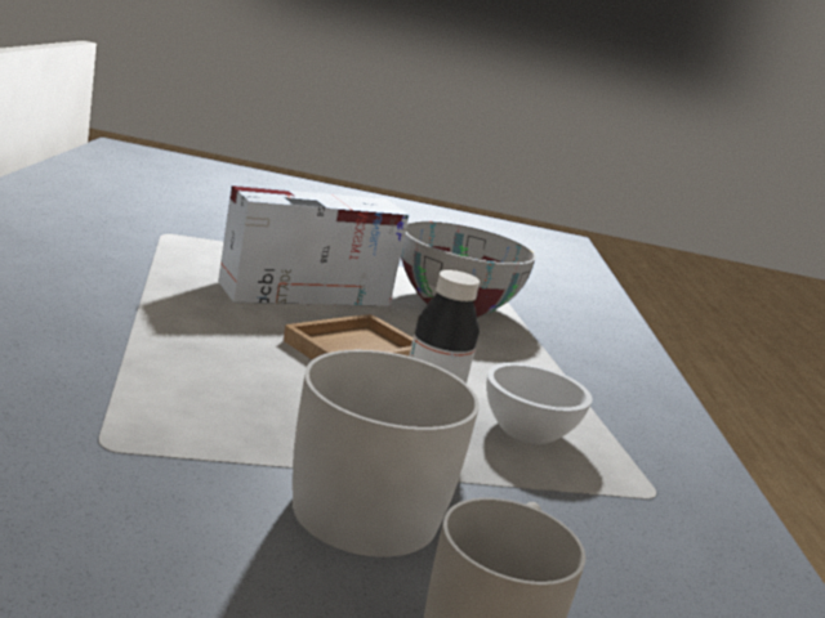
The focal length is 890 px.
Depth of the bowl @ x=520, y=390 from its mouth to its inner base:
39 mm
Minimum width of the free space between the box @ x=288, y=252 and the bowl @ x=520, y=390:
232 mm
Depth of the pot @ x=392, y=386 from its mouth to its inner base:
84 mm
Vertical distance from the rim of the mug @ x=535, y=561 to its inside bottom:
74 mm
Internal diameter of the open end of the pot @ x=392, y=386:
102 mm
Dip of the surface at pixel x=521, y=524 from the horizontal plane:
89 degrees
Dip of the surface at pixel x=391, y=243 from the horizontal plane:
90 degrees
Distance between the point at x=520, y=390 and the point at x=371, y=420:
286 mm
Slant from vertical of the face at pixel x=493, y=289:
17 degrees
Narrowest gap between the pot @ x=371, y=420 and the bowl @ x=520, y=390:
110 mm
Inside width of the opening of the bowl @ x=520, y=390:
76 mm
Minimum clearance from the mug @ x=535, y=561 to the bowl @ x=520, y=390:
174 mm
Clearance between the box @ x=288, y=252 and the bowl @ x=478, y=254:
7 mm
